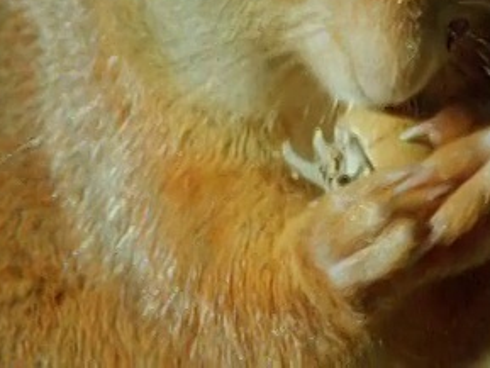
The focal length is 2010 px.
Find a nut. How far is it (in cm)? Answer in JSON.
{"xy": [382, 138], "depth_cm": 25.6}
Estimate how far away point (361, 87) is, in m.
0.236
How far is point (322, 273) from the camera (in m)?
0.269
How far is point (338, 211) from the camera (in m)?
0.262
